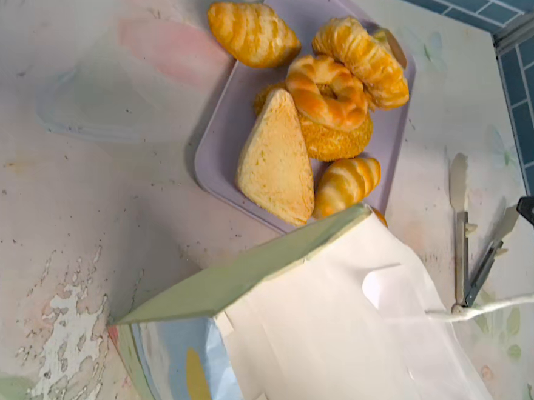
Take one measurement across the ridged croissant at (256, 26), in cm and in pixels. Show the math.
Real size ≈ 7.2 cm
Opposite edges: (229, 53), (274, 10)
Apparent size = √((274 - 229)² + (53 - 10)²) = 62 px
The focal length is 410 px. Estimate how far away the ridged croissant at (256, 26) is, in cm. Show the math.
Distance = focal length × real size / apparent size = 410 × 7.2 / 62 = 47.6 cm
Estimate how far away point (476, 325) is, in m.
0.651
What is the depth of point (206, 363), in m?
0.178
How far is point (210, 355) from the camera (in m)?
0.176
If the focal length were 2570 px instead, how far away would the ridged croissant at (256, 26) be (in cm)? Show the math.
Distance = focal length × real size / apparent size = 2570 × 7.2 / 62 = 298.5 cm
